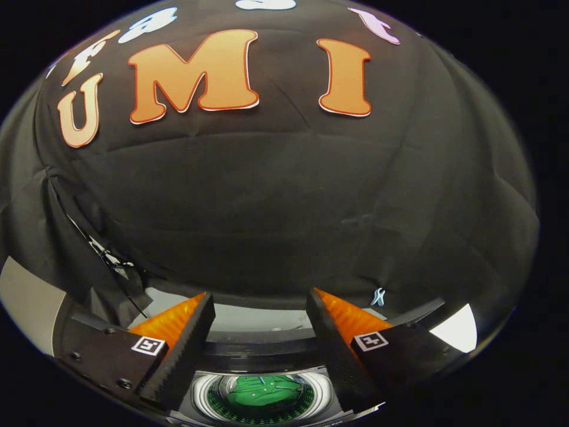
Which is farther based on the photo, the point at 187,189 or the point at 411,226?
the point at 411,226

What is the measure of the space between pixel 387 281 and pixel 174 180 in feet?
3.601

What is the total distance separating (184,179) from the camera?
528mm

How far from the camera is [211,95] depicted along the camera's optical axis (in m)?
0.389

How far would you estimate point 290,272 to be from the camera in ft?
2.638

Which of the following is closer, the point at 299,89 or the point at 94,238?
the point at 299,89

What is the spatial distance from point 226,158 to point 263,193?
162mm

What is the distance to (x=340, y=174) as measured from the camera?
558 millimetres

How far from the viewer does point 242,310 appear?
96.4 cm

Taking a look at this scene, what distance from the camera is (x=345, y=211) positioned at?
0.634 metres

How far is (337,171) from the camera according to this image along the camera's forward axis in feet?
1.811

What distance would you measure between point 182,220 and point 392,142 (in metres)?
0.769

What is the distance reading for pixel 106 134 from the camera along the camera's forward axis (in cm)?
37.9

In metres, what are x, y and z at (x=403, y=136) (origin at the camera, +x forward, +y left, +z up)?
(0.489, -0.390, 0.283)

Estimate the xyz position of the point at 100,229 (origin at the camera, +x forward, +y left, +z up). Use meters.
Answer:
(0.672, 0.954, -0.086)

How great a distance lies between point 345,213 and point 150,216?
27.99 inches

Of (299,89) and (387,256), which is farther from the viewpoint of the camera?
(387,256)
